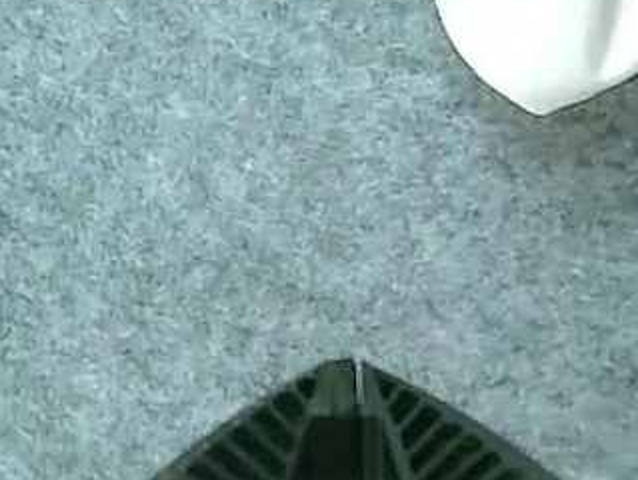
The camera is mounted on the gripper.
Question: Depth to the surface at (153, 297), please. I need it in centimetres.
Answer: Roughly 24.5 centimetres from the viewpoint.

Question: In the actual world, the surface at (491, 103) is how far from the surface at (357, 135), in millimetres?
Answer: About 34 millimetres.

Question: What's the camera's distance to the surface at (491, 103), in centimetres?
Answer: The depth is 20.2 centimetres.

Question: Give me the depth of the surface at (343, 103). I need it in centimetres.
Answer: It's roughly 21.7 centimetres from the lens.

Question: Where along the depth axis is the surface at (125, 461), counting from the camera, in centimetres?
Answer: I'd say 25.4 centimetres.

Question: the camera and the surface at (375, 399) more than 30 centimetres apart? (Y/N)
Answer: N

